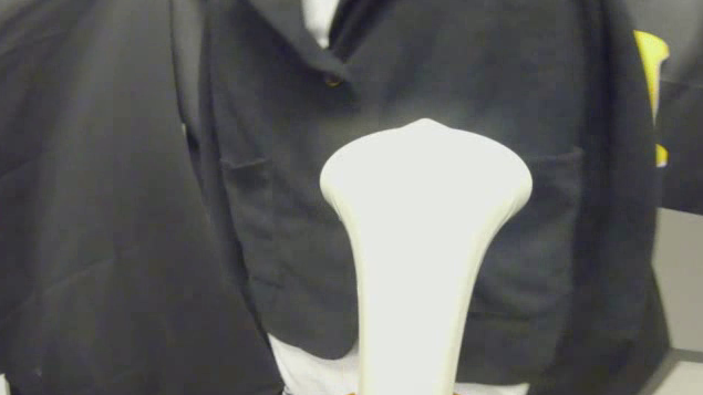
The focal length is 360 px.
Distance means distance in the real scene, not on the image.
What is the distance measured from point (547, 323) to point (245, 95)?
350 millimetres

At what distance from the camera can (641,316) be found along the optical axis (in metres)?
0.219

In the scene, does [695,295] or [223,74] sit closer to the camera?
[695,295]

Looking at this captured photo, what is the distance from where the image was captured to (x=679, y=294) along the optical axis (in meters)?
0.197

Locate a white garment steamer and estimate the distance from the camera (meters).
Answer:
(413,293), 0.122 meters

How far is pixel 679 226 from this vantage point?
0.287m

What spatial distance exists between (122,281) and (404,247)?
94.5 centimetres

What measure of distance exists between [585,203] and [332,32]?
26.3cm

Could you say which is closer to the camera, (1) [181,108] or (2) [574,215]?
(2) [574,215]

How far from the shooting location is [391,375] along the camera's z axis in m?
0.106

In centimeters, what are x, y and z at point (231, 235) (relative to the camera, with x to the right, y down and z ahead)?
(-14.9, 4.8, 42.2)

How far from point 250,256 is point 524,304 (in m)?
0.294

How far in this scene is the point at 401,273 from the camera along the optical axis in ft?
0.415

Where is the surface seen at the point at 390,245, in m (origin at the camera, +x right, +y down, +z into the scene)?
(0.015, 0.021, 0.134)

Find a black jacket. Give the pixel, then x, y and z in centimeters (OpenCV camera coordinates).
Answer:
[462, 73], at (7.6, -10.8, 24.1)

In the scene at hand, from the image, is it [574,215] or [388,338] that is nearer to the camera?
[388,338]

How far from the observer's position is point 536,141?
0.227 m

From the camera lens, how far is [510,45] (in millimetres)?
220

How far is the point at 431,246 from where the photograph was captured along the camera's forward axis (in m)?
0.131
